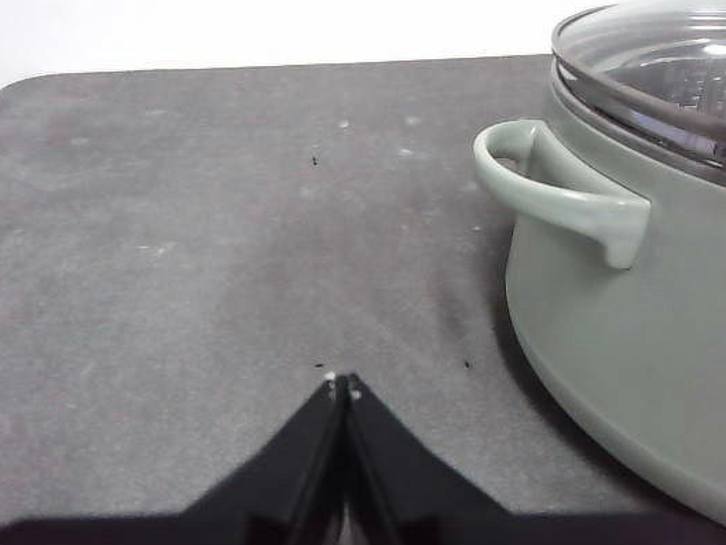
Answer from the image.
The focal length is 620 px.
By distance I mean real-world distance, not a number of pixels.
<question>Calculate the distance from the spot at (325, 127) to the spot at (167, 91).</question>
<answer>Approx. 206 mm.</answer>
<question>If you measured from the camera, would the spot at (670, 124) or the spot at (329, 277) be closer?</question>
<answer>The spot at (670, 124).</answer>
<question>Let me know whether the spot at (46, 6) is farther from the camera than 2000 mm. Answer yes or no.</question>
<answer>No.</answer>
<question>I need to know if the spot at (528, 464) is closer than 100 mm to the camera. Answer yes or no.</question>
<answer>No.</answer>
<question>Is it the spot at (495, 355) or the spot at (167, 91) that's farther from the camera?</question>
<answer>The spot at (167, 91).</answer>
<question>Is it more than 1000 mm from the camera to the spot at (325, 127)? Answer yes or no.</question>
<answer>No.</answer>
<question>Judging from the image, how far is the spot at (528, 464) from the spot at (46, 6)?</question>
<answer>Approx. 706 mm.</answer>
